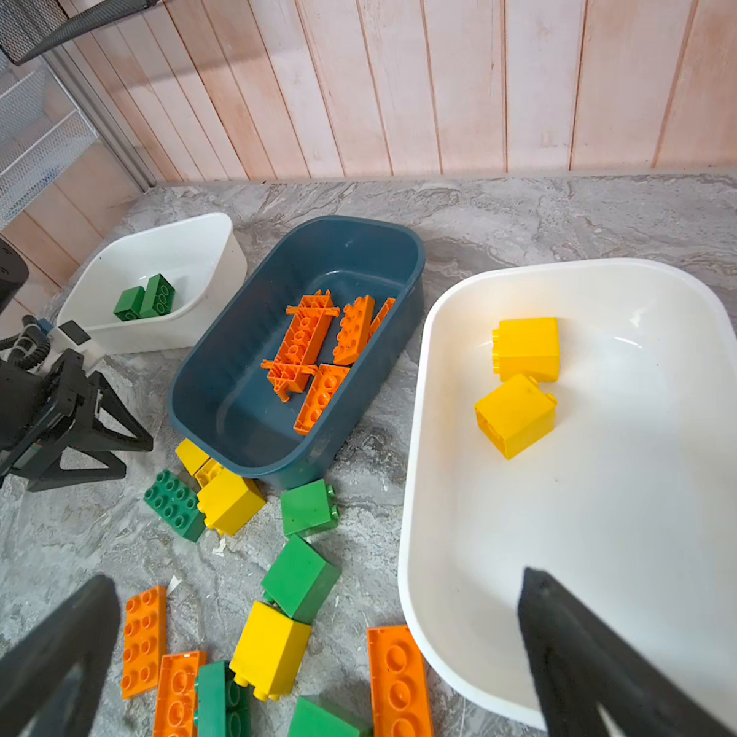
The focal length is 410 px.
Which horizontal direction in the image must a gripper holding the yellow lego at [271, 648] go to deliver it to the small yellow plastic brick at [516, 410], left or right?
Right
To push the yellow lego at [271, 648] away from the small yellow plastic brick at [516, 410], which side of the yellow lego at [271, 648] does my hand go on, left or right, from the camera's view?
Right
